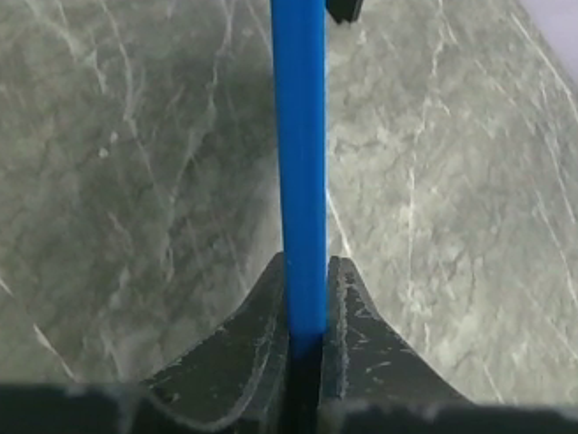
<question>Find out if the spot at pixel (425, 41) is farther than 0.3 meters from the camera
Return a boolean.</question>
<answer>True</answer>
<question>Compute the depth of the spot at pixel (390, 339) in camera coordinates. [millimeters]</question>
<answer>97 millimeters.</answer>
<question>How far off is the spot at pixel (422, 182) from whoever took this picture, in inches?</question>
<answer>17.3 inches.</answer>
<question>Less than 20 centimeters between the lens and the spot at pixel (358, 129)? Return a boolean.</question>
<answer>False</answer>
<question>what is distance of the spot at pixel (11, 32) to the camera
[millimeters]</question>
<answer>298 millimeters.</answer>
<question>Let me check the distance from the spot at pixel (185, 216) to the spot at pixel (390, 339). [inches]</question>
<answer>9.0 inches.</answer>
